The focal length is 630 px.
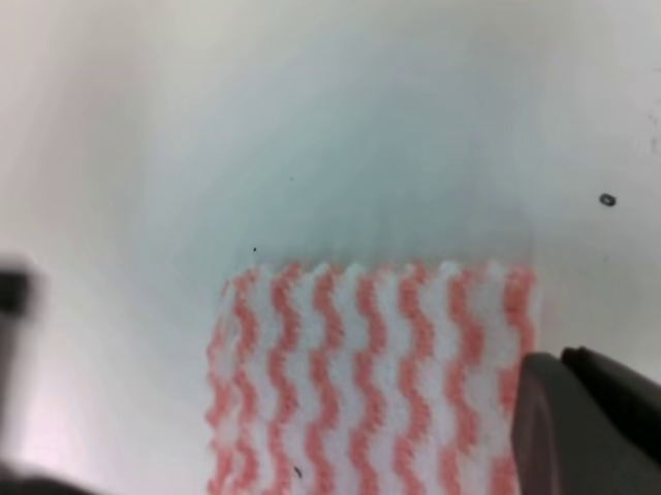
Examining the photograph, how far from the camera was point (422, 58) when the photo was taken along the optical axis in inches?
6.49

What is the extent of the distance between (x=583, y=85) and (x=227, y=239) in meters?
0.102

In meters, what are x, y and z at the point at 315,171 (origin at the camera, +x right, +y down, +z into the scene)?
(-0.001, -0.026, 0.174)

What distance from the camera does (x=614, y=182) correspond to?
14.6 centimetres

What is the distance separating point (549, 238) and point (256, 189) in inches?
3.17

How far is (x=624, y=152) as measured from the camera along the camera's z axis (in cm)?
14.5

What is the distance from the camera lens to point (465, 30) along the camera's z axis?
16.1 centimetres

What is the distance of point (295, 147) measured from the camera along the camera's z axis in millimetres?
176

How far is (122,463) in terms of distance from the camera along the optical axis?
0.198 meters

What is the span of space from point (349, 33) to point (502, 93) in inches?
1.74

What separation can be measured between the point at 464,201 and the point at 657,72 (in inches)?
2.01

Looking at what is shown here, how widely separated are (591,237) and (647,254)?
0.48 inches

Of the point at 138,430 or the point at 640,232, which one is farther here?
the point at 138,430

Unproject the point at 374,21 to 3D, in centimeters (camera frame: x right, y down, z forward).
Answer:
(1.5, -6.5, 16.9)

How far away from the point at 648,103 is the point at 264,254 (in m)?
0.102

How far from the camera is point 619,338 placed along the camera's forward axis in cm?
14.5

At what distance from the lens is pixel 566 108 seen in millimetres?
152

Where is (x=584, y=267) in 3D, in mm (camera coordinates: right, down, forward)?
(62, 0, 148)

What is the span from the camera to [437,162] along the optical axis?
0.162m
